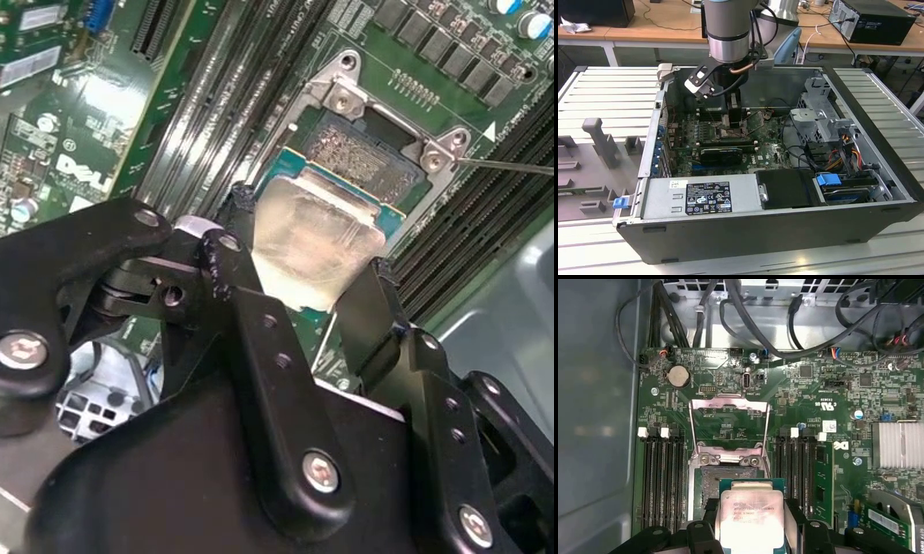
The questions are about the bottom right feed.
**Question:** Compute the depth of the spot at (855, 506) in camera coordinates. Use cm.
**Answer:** That's 20.6 centimetres.

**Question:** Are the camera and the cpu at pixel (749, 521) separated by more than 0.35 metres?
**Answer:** no

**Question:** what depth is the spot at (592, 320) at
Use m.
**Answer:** Depth: 0.156 metres.

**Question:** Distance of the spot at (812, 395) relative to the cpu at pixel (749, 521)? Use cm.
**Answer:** Straight line: 12.9 centimetres.

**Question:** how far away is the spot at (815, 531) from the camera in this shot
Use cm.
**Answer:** It's about 10.2 centimetres away.

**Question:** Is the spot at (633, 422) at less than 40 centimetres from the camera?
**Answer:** yes

